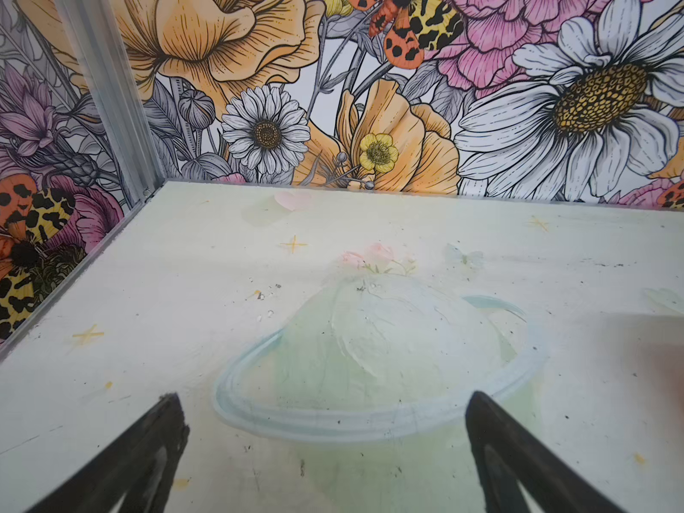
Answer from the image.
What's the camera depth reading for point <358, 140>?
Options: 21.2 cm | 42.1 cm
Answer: 42.1 cm
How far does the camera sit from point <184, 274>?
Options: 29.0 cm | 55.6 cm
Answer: 29.0 cm
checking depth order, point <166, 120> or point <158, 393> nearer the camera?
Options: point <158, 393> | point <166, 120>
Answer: point <158, 393>
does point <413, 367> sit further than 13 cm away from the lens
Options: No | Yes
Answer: Yes
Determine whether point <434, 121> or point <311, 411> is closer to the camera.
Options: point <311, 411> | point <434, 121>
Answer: point <311, 411>
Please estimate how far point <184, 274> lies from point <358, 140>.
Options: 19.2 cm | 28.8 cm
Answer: 28.8 cm
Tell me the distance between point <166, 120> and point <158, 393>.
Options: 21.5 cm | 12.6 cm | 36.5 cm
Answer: 36.5 cm
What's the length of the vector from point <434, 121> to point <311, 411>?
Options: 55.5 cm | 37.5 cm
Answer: 37.5 cm
